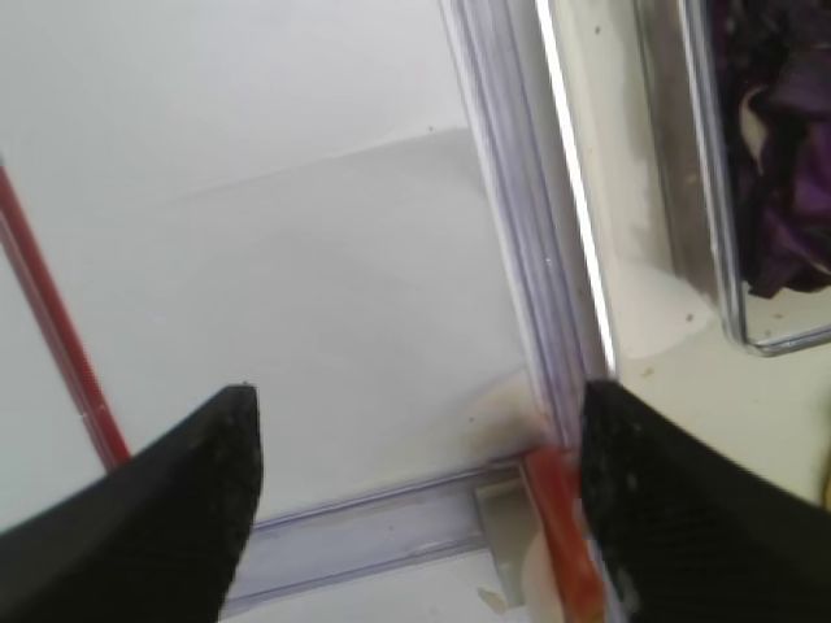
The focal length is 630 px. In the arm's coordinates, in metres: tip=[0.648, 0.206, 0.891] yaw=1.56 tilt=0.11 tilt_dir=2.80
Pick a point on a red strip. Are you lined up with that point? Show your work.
Red strip: pixel (18, 240)
Where the gripper would land: (405, 279)
Error right in the image ≈ -0.130 m
Error up in the image ≈ 0.017 m
Image right, in the arm's axes = (cos(yaw), sin(yaw)) = (cos(1.56), sin(1.56)) = (0.011, 1.000)
Image up, in the arm's axes = (-sin(yaw), cos(yaw)) = (-1.000, 0.011)
Move = error right × image right + error up × image up = -0.130 × (0.011, 1.000) + 0.017 × (-1.000, 0.011) = (-0.018, -0.130) m
Goal = tip + move = (0.648, 0.206) + (-0.018, -0.130) = (0.630, 0.076) m
Length of the move = √((-0.018)² + (-0.130)²) = 0.131 m
Lined up (within 0.02 m)? 0.131 ≥ 0.02, so no
